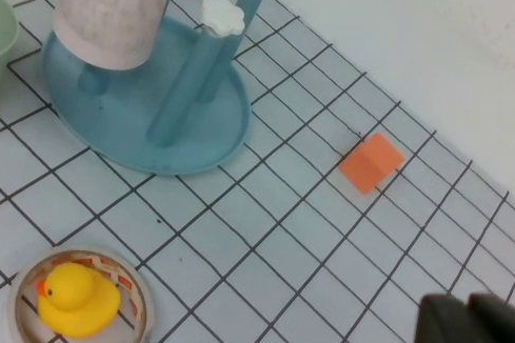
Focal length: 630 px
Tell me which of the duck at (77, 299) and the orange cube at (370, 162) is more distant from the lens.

The orange cube is farther.

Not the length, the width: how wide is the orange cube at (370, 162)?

4.8 centimeters or so.

